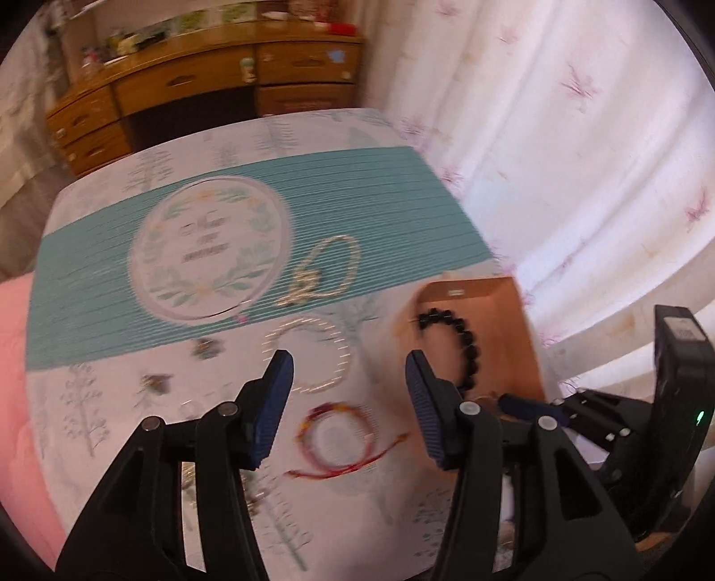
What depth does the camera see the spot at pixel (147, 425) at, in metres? around 0.061 m
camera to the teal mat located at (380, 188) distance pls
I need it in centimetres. around 34.4 cm
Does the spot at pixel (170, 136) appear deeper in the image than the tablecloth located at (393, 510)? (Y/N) Y
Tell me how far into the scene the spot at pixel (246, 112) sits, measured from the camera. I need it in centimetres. around 76.2 cm
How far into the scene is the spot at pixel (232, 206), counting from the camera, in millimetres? around 297 mm
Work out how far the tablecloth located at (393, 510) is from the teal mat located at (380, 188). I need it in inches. around 14.3 in
